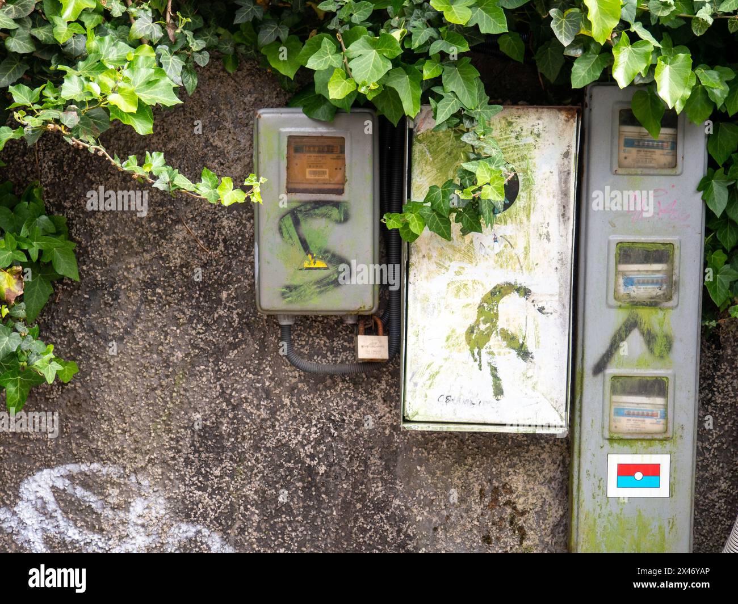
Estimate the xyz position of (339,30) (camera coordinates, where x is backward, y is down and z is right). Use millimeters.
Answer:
(-2068, -865, -93)

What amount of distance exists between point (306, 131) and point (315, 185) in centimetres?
19

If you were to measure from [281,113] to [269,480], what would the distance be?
4.62ft

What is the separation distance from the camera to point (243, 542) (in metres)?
2.59

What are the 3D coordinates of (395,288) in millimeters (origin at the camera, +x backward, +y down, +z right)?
(-2502, -53, 104)

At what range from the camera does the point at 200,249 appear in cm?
252

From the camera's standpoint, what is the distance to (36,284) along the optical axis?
7.84 feet

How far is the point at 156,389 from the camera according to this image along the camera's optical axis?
2.57m

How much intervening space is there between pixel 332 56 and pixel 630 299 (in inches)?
50.7

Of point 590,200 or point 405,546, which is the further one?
point 405,546

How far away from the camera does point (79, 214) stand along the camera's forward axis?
2.52 meters

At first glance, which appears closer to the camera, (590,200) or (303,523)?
(590,200)

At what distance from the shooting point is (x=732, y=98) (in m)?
2.12

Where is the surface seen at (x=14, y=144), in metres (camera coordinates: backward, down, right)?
(-2.51, -0.61, -1.37)

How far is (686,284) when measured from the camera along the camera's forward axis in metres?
2.20

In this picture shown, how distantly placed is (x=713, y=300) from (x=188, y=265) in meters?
1.94

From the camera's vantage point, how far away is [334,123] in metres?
2.22

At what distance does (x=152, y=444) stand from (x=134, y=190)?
100 cm

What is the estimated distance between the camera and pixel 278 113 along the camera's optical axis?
7.32 ft

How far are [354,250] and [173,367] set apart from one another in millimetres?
890
